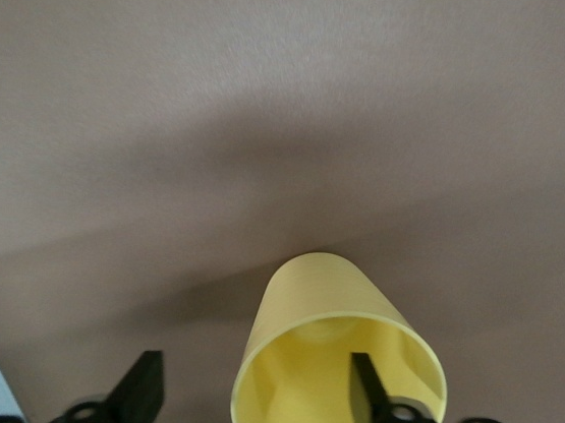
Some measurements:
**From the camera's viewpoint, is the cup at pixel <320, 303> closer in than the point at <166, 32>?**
yes

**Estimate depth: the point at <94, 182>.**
roughly 20.0 cm

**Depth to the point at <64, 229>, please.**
roughly 20.6 cm

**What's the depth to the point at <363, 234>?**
roughly 21.0 cm

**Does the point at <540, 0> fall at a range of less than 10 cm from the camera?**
no

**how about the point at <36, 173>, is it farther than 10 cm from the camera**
yes

